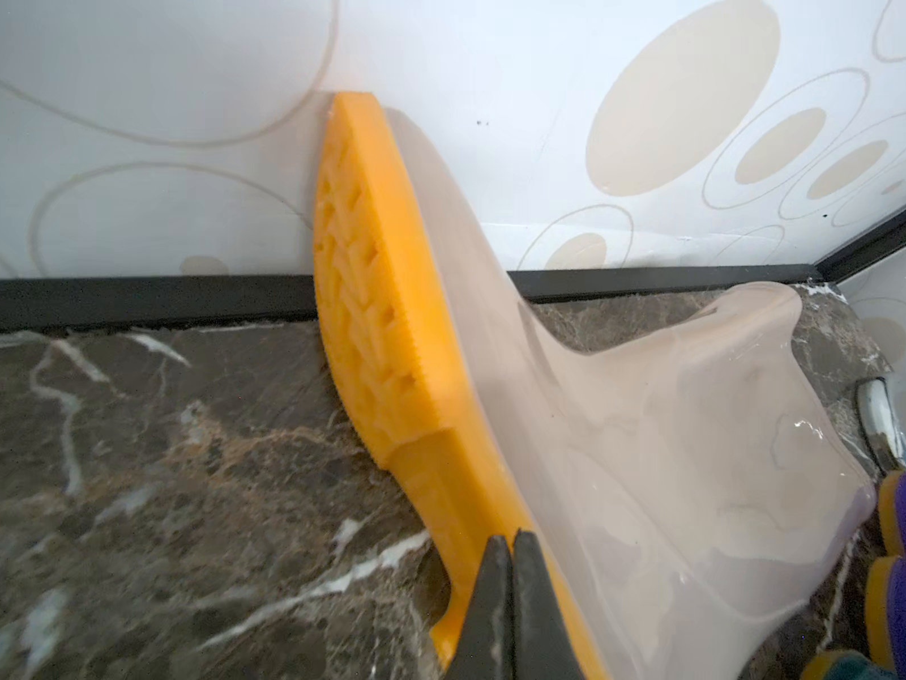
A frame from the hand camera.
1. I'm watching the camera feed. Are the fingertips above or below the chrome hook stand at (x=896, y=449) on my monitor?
below
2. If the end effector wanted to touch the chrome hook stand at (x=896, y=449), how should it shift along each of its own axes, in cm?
32.0cm right; 12.9cm down; 17.8cm forward
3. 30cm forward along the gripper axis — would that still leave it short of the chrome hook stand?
no
